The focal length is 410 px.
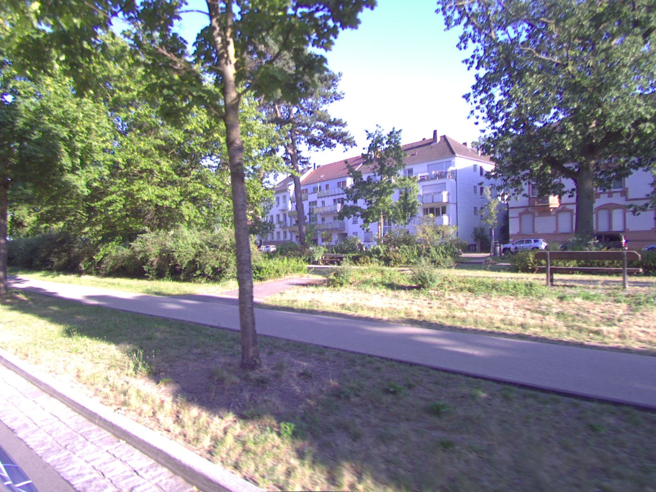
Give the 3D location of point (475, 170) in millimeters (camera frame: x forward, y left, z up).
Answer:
(55171, -19673, 9780)

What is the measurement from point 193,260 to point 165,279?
2145 mm

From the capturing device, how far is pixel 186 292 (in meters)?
12.4

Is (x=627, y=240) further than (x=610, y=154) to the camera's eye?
Yes

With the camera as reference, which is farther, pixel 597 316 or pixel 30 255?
pixel 30 255

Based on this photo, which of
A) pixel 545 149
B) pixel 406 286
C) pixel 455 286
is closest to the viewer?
pixel 455 286

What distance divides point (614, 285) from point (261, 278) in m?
9.63

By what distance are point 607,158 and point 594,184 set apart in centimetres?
306

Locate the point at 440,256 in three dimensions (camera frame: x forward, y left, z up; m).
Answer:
(25.19, -6.84, -0.65)

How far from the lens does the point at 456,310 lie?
7.75 m

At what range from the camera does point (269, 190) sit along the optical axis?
849 inches

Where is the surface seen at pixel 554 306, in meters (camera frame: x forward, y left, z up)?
(7.26, -3.94, -1.01)

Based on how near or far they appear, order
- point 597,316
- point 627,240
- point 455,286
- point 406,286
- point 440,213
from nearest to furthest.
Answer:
point 597,316, point 455,286, point 406,286, point 627,240, point 440,213

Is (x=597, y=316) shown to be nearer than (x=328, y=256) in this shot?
Yes

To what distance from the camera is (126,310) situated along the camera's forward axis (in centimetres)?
859

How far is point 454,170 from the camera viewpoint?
51655mm

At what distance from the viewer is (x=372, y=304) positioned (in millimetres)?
8667

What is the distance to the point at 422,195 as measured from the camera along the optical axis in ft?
176

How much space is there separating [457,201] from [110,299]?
154ft

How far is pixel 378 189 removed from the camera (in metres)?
44.4

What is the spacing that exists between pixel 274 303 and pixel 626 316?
6.83 meters

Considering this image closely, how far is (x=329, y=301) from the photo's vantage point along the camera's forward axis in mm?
9240

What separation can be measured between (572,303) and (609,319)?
2.93ft
